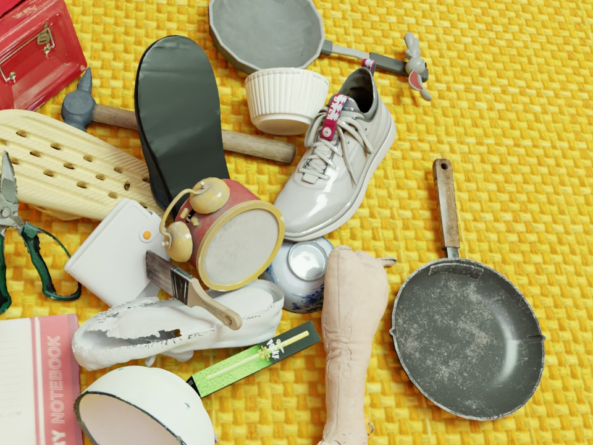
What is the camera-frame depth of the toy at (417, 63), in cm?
85.2
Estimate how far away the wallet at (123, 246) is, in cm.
67.9
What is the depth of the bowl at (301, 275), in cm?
72.1
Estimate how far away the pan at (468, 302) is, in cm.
75.0
